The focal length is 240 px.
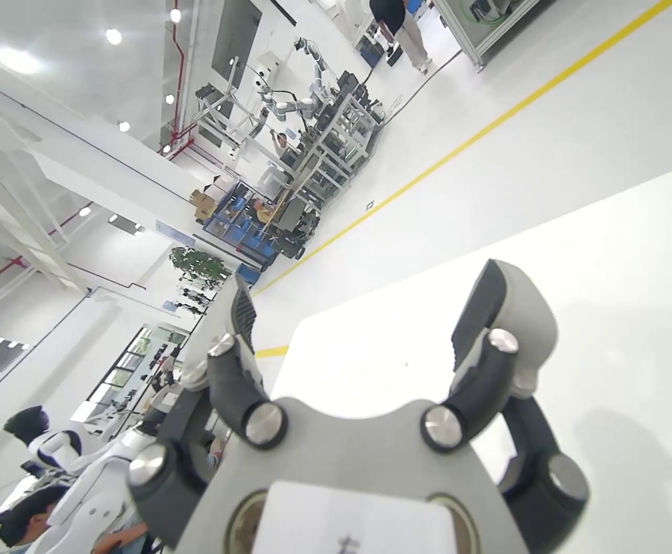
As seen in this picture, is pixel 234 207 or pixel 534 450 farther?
pixel 234 207

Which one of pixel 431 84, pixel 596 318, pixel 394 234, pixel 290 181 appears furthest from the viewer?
pixel 290 181

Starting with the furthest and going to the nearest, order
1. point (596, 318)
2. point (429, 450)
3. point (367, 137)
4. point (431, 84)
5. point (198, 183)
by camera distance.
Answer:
point (198, 183) → point (367, 137) → point (431, 84) → point (596, 318) → point (429, 450)

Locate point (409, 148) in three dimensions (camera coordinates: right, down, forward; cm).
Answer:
(64.5, -135.1, 283.3)

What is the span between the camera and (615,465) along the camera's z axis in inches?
7.24

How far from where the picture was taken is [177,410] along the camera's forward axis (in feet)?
0.24

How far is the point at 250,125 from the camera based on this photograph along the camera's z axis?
4.36 meters

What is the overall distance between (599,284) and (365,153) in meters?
3.97

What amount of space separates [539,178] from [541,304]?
4.942 feet

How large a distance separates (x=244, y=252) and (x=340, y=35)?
5270mm

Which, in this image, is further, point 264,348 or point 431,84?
point 431,84

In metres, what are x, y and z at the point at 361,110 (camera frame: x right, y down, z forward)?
(0.092, -2.614, 4.089)

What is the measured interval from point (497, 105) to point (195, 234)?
217.95 inches

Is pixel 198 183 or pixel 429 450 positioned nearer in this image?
pixel 429 450

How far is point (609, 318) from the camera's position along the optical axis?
23.1 cm

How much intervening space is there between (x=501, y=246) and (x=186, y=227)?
5899mm

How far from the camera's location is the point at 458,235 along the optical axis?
4.771ft

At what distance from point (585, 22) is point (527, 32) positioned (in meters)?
0.67

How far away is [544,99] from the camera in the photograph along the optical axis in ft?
4.87

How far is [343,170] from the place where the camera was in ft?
13.76

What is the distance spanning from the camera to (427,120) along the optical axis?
2.84 m

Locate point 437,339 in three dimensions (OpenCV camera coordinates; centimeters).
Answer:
(12.8, 12.8, 37.0)

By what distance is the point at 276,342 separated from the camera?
280.5cm
